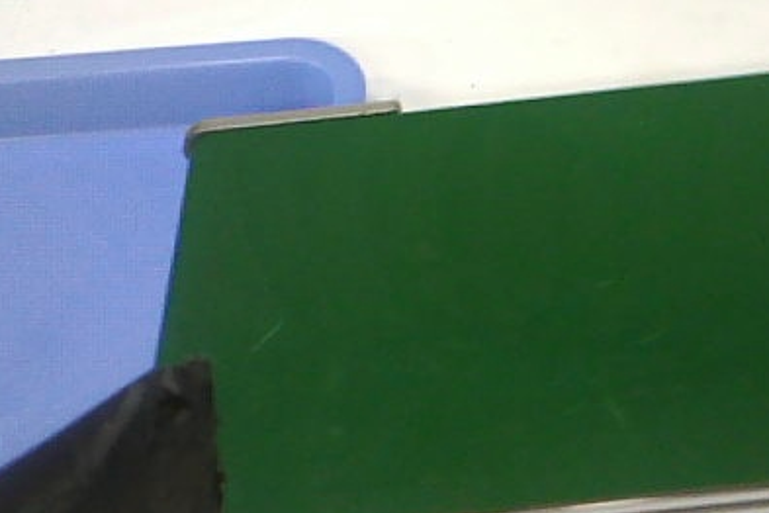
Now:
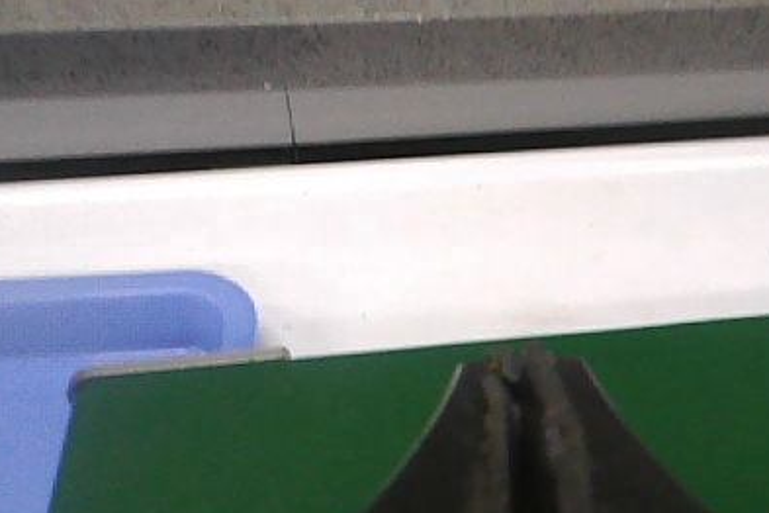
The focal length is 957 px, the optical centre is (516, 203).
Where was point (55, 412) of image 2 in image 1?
[177, 179]
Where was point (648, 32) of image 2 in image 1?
out of view
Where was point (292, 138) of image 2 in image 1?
out of view
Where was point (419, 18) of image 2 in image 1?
out of view
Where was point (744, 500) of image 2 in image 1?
out of view
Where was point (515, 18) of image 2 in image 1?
out of view
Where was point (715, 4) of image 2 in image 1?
out of view
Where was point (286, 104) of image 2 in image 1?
out of view
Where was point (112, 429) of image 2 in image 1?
[230, 178]
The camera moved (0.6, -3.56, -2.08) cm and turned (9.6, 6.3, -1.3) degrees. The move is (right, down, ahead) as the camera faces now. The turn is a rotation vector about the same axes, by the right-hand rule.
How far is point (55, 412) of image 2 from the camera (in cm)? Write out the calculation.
Match in image 1: (177, 179)
Lens distortion: small
Corrected for the turn = (177, 179) rotated by (-9.6, -6.3, 1.3) degrees = (48, 334)
Shift in y = 334 - 412 = -78 px
Pixels from centre = 334 - 203 = 131 px
Depth = (focal length × move down - pixels from centre × move ahead) / shift = (957 × (-3.56) - 131 × (-2.08)) / (-78) = (-3406.92 - (-272.48)) / (-78) = -3134.44 / (-78) = 40.2 cm
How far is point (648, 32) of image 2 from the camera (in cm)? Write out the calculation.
Match in image 1: out of view, so can't triangulate
Depth by eye ≈ 51.3 cm
